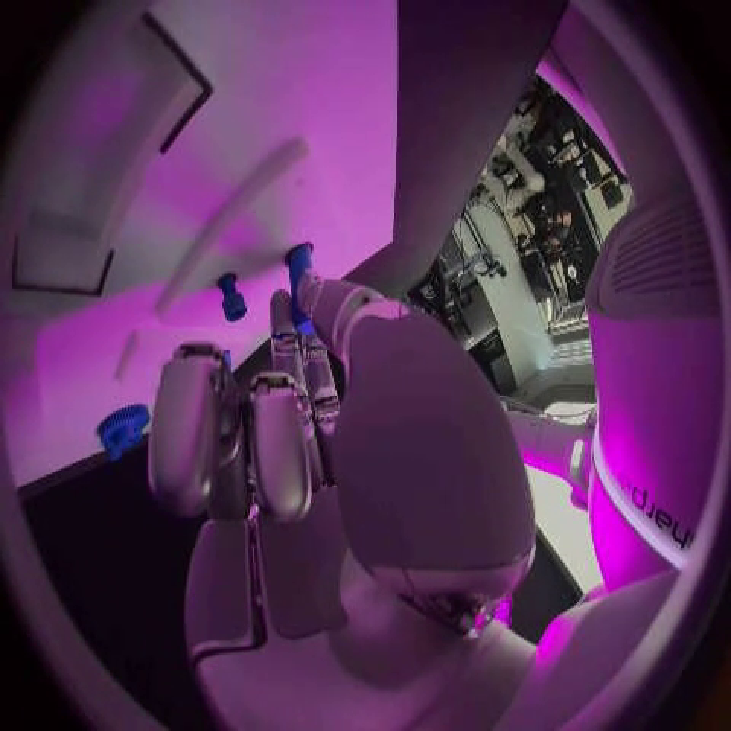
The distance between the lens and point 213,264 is 87 millimeters.
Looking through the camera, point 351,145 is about 82 millimeters away.
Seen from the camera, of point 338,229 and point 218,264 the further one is point 338,229.
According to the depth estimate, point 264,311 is 174 millimeters from the camera.
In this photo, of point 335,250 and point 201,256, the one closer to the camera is point 201,256.
